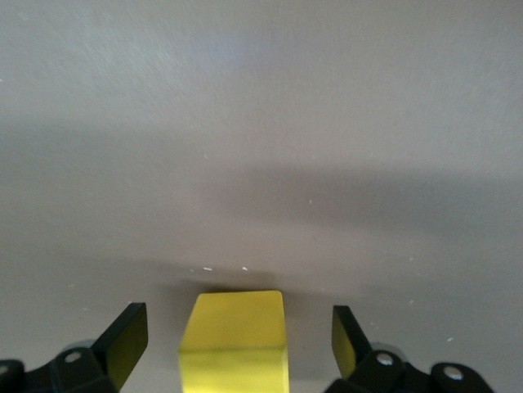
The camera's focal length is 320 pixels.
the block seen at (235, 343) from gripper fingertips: 0.9 inches
